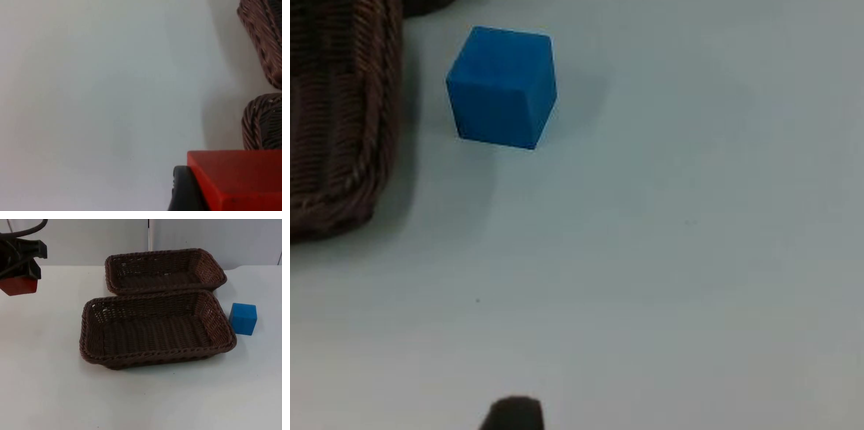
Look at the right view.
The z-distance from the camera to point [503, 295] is 19 inches.
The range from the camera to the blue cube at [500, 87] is 20 inches.
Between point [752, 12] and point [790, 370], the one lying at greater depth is point [752, 12].
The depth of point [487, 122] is 21 inches.
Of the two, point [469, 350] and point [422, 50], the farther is point [422, 50].
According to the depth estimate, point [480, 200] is 20 inches from the camera.
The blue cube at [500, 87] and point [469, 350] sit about 6 inches from each other.
